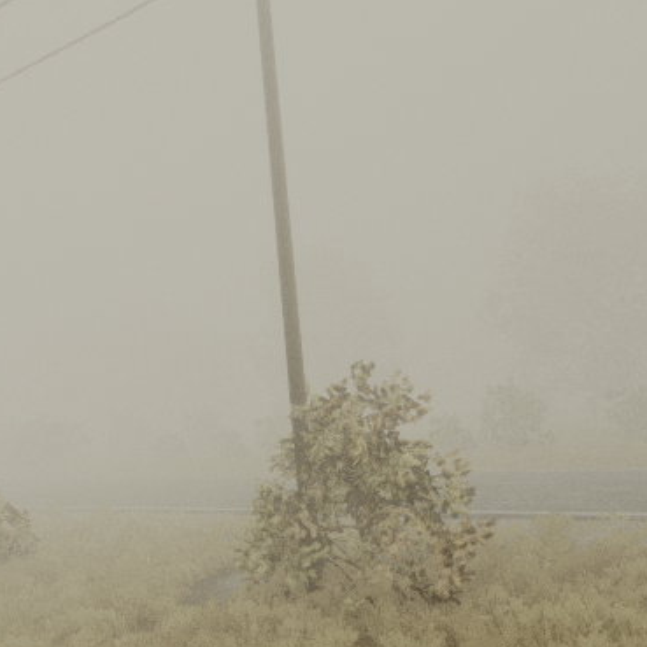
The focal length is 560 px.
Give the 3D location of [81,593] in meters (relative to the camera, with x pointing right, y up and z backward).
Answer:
(-3.96, -4.48, -8.97)

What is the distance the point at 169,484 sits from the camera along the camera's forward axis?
22739 millimetres

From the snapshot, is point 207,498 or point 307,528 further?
point 207,498

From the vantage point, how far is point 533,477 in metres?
17.2

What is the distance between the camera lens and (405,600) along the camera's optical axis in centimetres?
786

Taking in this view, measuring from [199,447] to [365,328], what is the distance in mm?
18183

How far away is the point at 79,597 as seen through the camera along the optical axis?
877cm

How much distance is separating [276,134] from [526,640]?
8.08m

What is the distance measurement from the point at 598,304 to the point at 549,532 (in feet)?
108

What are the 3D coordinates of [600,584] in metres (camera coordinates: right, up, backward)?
(4.14, -3.93, -7.89)

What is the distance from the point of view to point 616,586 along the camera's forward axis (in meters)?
8.38

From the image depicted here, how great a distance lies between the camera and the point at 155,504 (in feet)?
60.9

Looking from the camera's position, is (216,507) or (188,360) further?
(188,360)

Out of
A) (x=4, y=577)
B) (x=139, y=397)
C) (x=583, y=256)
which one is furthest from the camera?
(x=139, y=397)

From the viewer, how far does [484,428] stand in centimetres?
2917

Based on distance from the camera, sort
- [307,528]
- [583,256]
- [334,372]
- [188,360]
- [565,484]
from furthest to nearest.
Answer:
[188,360]
[334,372]
[583,256]
[565,484]
[307,528]

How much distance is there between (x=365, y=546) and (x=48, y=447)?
32748 millimetres

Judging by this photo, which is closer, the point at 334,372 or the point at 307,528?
the point at 307,528
